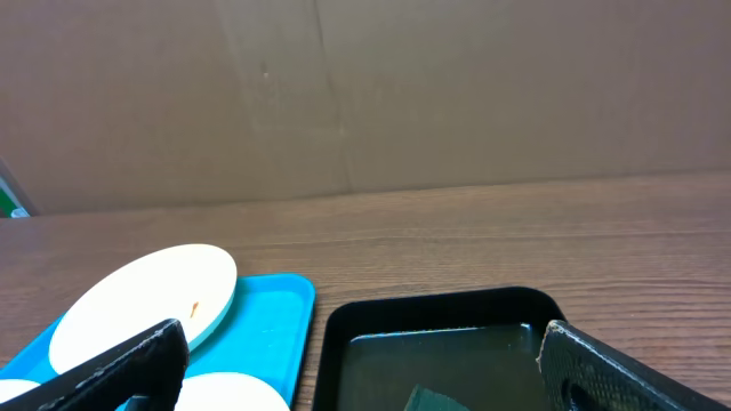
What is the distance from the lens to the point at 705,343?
287 millimetres

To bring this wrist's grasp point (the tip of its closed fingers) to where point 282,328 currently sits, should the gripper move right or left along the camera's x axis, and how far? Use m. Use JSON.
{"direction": "left", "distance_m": 0.080}

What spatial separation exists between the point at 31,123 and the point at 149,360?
894 millimetres

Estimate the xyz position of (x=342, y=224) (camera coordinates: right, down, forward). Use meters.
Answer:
(-0.031, 0.031, 0.563)

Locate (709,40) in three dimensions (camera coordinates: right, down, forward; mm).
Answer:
(445, -209, 471)

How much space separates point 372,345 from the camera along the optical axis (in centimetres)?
33.0

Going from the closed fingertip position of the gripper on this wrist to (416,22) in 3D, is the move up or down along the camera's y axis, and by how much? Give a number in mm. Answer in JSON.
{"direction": "up", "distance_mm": 292}

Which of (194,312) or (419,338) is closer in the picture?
(419,338)

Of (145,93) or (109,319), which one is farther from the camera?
(145,93)

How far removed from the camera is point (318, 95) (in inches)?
23.31

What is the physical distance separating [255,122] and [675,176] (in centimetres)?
65.8

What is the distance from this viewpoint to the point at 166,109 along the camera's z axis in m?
0.65

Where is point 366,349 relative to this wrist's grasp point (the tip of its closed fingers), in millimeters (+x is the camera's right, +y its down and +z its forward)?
(3, 94, 231)

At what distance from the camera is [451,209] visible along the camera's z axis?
55.2 centimetres

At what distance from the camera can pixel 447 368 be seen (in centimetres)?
29.7

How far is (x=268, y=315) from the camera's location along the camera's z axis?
1.283 ft

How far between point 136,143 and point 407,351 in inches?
25.33

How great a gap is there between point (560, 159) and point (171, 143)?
66.8 cm

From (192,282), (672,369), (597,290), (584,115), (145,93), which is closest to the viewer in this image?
(672,369)

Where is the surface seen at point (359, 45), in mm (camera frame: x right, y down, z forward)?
(-5, -235, 547)

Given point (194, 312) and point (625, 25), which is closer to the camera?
point (194, 312)

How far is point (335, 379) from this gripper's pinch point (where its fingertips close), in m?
0.23

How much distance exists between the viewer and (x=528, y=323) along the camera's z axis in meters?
0.33

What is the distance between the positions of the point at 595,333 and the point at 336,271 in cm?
27.2

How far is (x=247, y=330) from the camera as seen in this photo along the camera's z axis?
14.81 inches

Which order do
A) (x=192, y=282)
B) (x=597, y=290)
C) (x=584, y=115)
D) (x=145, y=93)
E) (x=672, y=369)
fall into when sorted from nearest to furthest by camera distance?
1. (x=672, y=369)
2. (x=597, y=290)
3. (x=192, y=282)
4. (x=584, y=115)
5. (x=145, y=93)

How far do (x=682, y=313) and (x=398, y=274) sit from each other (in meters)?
0.26
